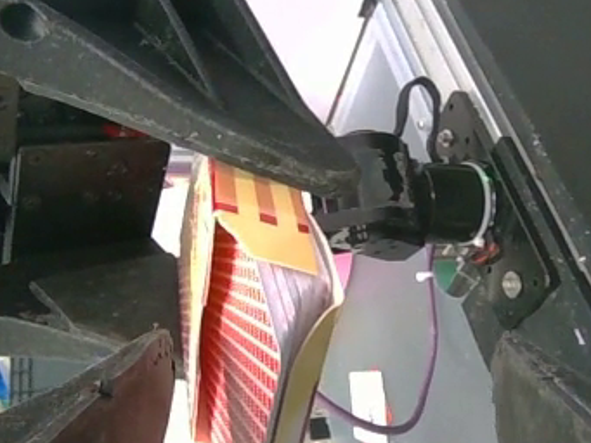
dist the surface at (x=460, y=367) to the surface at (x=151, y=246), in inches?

15.8

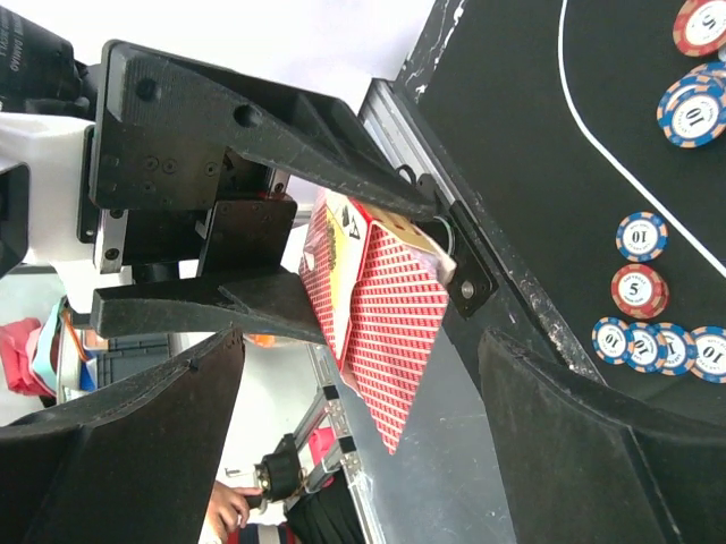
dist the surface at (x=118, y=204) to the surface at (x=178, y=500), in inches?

4.8

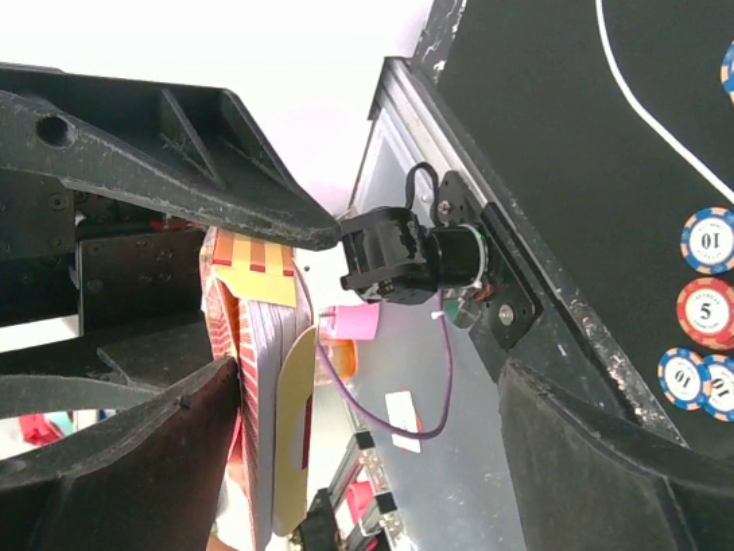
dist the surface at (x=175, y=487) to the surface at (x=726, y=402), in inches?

13.0

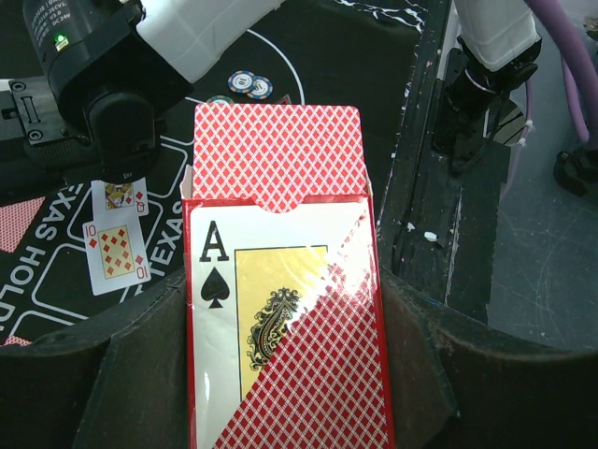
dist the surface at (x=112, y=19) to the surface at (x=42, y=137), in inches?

3.5

